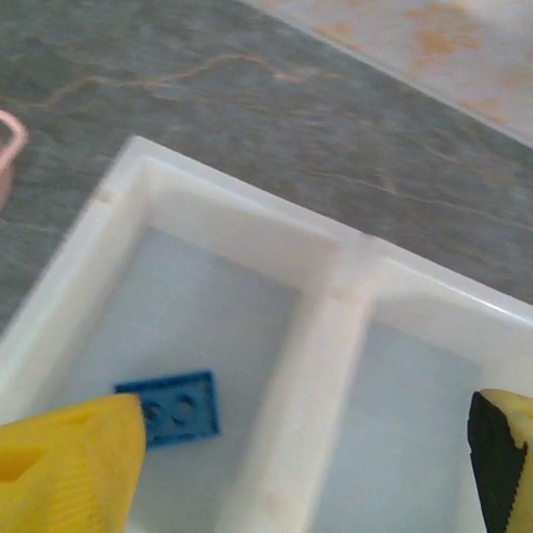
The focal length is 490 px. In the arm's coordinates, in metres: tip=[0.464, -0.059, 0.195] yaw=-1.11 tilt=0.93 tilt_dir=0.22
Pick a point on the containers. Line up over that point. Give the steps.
Containers: at (327, 298)
Spot straight below the gripper: (205, 447)
Offset right in the image ≈ 0.042 m
Offset up in the image ≈ 0.060 m
Image right, in the arm's axes = (cos(yaw), sin(yaw)) = (cos(-1.11), sin(-1.11)) = (0.445, -0.896)
Image up, in the arm's axes = (-sin(yaw), cos(yaw)) = (0.896, 0.445)
Move = offset right * image right + offset up * image up = 0.042 * (0.445, -0.896) + 0.060 * (0.896, 0.445) = (0.072, -0.011) m
Goal = tip + move = (0.464, -0.059) + (0.072, -0.011) = (0.536, -0.070) m
Length of the move = sqrt(0.072^2 + (-0.011)^2) = 0.073 m
Lined up before moving (within 0.02 m)? 0.073 >= 0.02, so no
